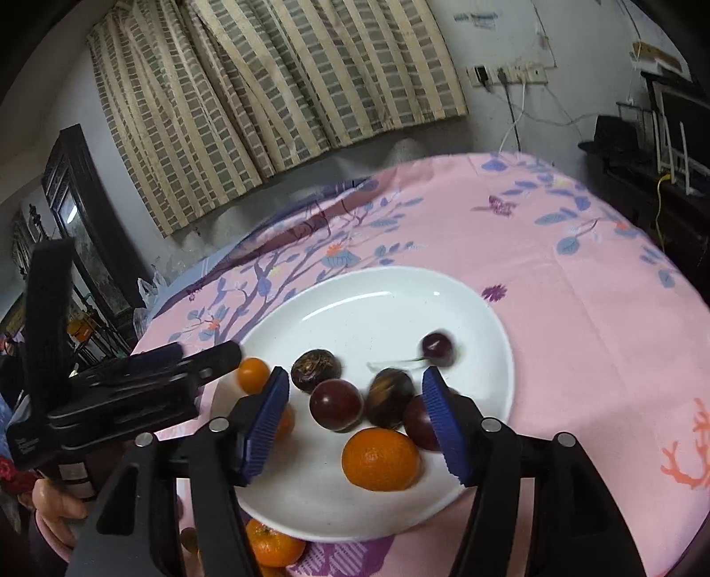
What's the camera depth reading for pixel [290, 353] (meters)?
Looks like 0.279 m.
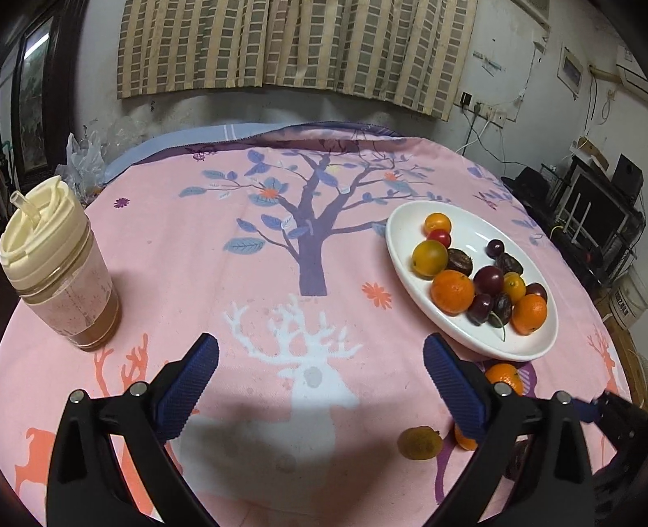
What's the camera depth reading for pixel [134, 345] (meters)?
Looks like 0.150 m.
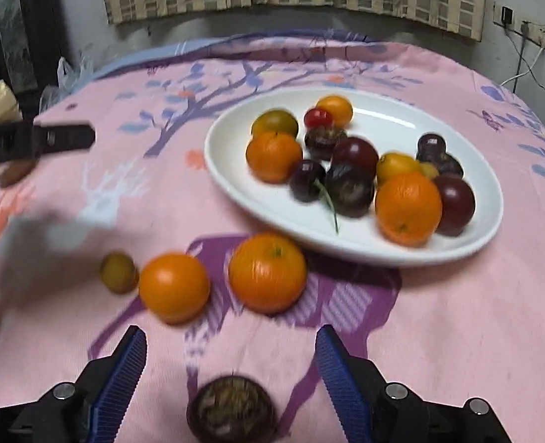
What's the camera depth reading for pixel [455, 321] (meters)?
Looks like 0.157 m.
